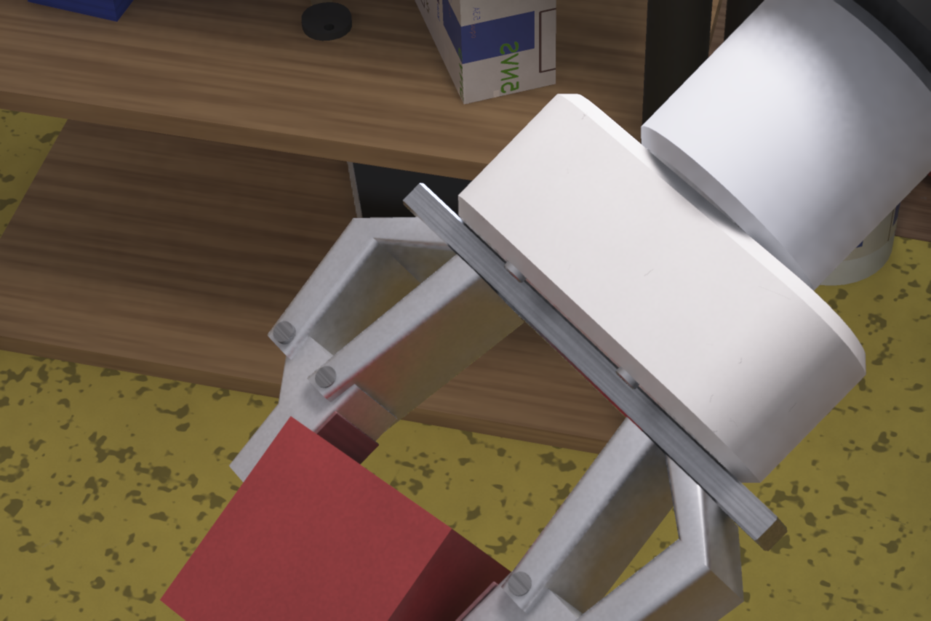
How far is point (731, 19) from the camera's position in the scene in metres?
0.964

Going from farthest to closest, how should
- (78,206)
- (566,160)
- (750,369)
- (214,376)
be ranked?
1. (78,206)
2. (214,376)
3. (566,160)
4. (750,369)

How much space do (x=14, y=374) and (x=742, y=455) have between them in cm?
56.2

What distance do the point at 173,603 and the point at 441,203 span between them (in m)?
0.099

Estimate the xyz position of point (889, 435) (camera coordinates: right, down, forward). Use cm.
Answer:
(17.3, 5.1, 85.7)

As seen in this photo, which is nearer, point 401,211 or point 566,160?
point 566,160

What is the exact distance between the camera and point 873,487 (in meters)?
0.839

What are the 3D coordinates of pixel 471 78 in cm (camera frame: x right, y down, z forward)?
(0.2, -8.5, 76.5)

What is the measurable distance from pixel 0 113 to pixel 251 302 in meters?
0.190

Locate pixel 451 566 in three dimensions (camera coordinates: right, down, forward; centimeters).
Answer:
(-0.3, 4.8, 39.3)

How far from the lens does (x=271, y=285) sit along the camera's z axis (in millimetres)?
911

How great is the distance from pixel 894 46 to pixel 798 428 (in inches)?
2.89

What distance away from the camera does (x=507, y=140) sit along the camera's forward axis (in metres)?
0.760

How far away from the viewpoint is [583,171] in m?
0.409

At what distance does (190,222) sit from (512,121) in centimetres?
22.4

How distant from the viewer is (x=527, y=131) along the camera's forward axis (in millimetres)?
421

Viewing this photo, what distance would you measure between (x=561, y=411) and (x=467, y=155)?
5.77 inches

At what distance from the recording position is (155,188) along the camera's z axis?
95.5cm

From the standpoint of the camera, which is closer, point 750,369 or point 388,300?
point 750,369

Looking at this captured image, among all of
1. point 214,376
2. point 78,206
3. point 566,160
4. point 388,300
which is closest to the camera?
point 566,160

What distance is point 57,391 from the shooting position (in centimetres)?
88.5

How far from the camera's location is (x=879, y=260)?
36.08 inches

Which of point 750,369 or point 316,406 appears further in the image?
point 316,406
